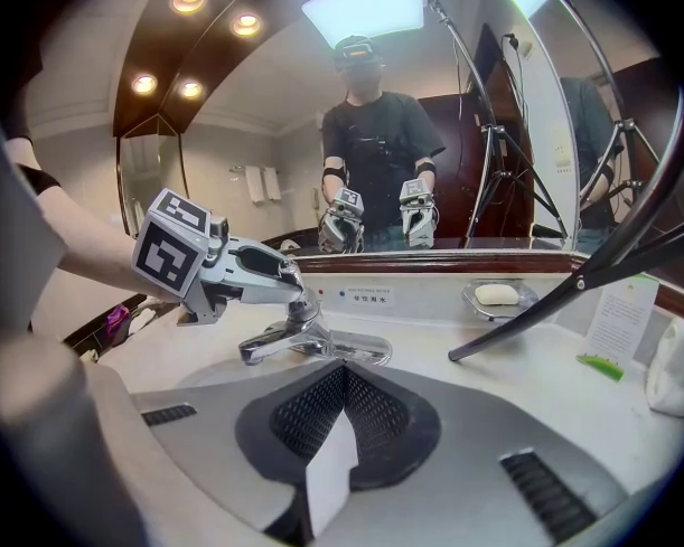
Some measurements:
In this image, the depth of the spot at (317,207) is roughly 1821 millimeters.
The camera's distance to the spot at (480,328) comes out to 232 millimeters.
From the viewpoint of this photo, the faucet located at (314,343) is 271 millimeters away.
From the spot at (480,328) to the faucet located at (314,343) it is 288 millimeters.
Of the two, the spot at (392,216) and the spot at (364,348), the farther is the spot at (392,216).
